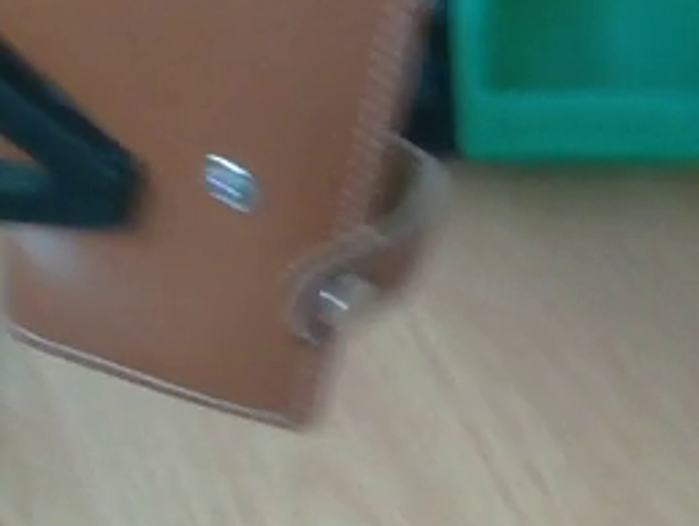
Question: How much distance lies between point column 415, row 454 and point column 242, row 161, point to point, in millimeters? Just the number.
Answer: 279

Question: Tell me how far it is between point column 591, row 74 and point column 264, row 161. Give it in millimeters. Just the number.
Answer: 362

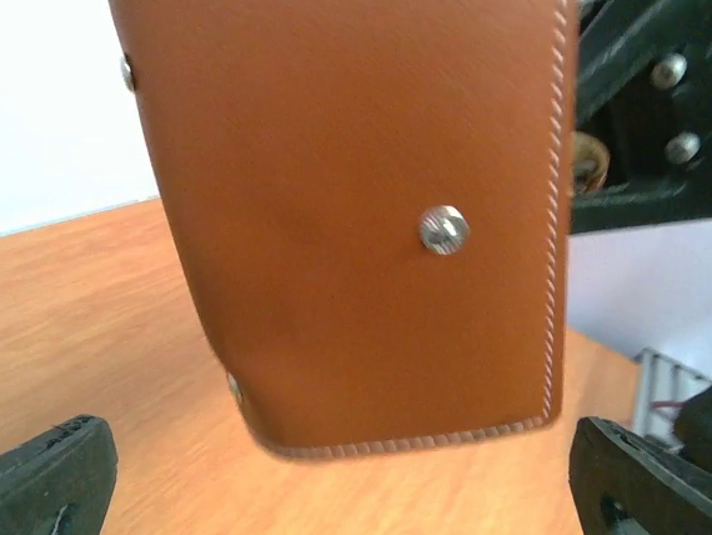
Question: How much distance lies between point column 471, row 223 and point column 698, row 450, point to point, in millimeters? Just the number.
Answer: 457

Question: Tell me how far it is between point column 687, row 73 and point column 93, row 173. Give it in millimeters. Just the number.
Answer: 703

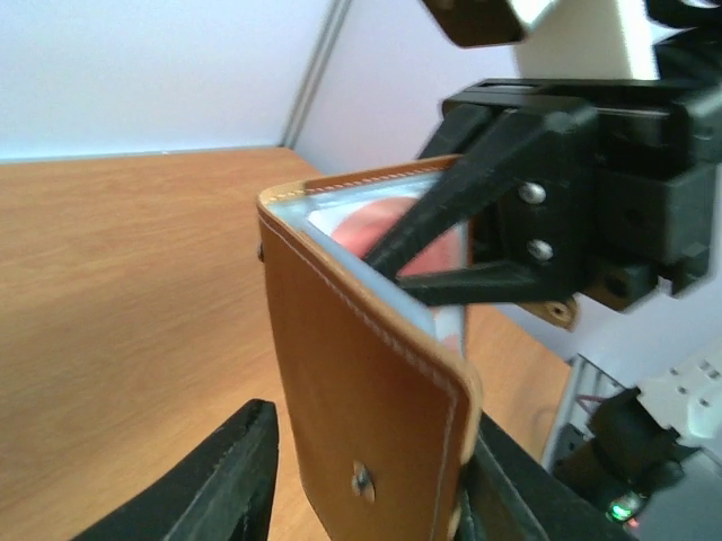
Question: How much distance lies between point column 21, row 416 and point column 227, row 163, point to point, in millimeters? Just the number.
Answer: 531

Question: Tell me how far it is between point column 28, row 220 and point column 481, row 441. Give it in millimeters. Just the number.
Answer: 563

